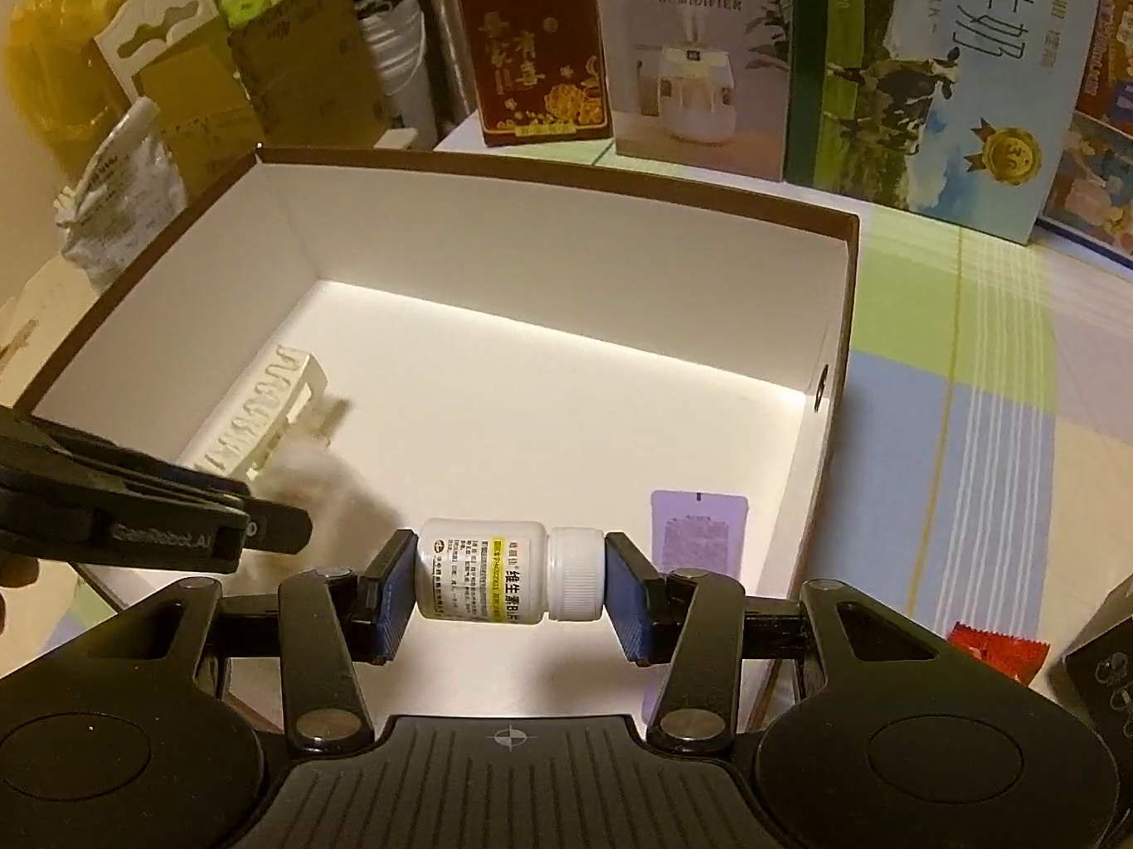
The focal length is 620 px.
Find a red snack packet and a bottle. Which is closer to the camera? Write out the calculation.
Red snack packet: pixel (1006, 656), depth ~ 18.0 cm
Bottle: pixel (476, 570), depth ~ 12.6 cm
Compare the depths: 12.6 < 18.0
Closer to the camera: bottle
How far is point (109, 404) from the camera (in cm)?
29.7
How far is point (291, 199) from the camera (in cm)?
36.7
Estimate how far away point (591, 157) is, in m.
0.470
